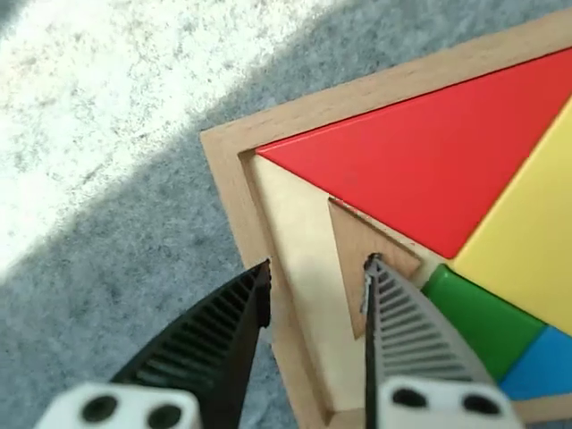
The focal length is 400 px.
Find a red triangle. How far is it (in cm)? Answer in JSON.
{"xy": [429, 170], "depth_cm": 11.0}
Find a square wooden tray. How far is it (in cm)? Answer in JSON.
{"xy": [225, 161], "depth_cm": 12.0}
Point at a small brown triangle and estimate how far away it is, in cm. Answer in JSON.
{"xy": [362, 250], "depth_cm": 12.4}
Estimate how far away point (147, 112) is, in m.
0.121
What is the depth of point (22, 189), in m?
0.132
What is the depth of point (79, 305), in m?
0.142
